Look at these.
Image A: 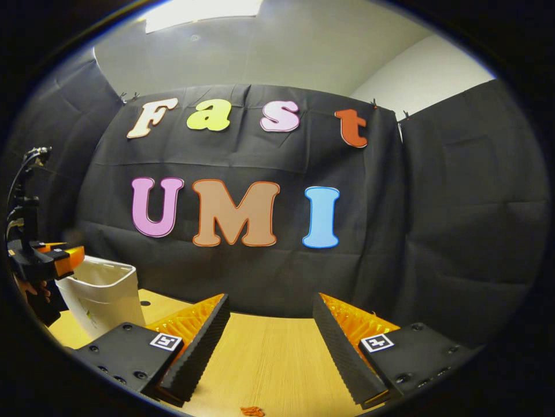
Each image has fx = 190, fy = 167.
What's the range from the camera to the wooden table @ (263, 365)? Around 303 millimetres.
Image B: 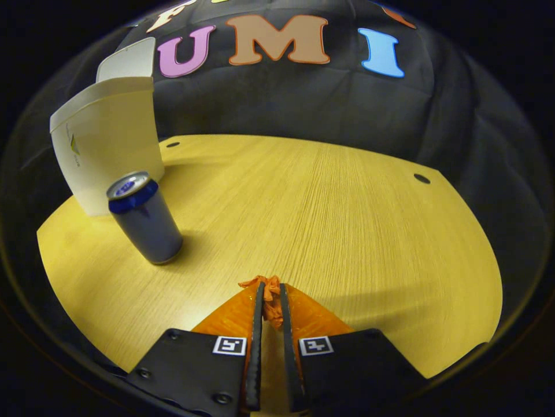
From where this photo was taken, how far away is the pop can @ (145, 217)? Around 137 millimetres.
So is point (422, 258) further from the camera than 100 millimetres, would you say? Yes.
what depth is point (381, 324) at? Around 123 millimetres.
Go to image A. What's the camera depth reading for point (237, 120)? Around 813 millimetres.
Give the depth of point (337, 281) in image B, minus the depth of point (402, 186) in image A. -624 millimetres.
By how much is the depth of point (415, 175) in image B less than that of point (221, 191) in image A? 291 millimetres.
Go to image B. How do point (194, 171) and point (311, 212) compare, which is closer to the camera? Point (311, 212).
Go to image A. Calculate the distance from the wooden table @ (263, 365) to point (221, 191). Around 647 millimetres.
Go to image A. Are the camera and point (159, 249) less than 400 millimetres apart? No.
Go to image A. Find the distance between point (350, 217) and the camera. Around 718 millimetres.
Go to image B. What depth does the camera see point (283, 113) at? Around 546 millimetres.
